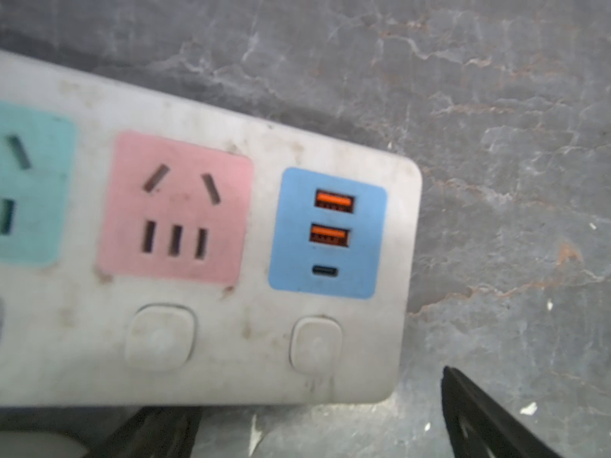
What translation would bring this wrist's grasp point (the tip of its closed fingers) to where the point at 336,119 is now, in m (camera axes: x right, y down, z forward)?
(0.007, -0.095, 0.014)

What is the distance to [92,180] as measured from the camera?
0.232 ft

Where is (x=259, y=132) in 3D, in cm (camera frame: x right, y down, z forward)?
(-1.3, -2.6, 7.6)

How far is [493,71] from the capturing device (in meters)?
0.12

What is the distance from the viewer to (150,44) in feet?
0.32

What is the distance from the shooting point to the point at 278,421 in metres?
0.10

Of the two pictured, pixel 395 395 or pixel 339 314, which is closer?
pixel 339 314

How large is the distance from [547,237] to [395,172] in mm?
118

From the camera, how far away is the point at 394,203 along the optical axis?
0.269ft

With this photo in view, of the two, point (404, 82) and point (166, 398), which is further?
point (404, 82)

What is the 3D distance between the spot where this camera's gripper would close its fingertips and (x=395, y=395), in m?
0.04

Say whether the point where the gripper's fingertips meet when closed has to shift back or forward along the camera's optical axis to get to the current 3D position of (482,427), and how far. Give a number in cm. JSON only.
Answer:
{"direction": "back", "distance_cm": 2.8}

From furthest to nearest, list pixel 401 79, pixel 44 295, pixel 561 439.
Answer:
pixel 561 439, pixel 401 79, pixel 44 295

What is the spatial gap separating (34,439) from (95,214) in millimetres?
80

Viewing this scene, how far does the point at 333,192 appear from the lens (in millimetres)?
78

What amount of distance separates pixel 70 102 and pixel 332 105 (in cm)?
8.3

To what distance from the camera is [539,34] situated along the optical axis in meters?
0.13

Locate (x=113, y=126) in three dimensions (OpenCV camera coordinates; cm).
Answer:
(-5.0, -2.6, 7.2)

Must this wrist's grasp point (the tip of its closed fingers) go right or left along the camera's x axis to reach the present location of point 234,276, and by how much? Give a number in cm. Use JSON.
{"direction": "left", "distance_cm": 2.7}

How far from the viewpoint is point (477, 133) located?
122mm

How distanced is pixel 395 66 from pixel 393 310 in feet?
0.33

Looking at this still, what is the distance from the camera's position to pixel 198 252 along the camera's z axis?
73mm

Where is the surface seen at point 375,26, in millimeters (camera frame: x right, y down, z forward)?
(31, -84, 112)

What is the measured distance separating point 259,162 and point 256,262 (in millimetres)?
27

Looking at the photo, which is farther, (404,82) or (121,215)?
(404,82)

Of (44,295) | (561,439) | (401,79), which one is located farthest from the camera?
(561,439)

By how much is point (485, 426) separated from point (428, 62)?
0.440ft
